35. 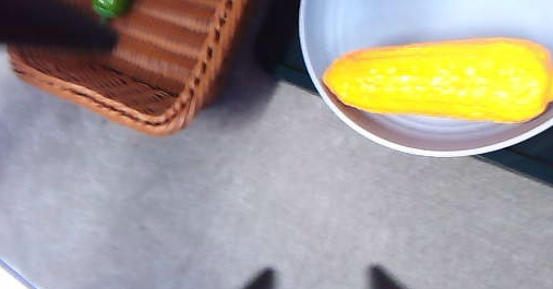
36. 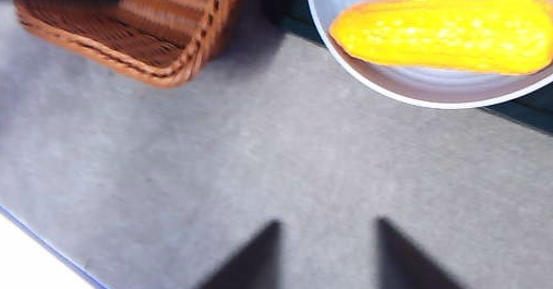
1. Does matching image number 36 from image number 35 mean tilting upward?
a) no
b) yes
a) no
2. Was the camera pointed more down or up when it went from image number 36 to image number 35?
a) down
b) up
b) up
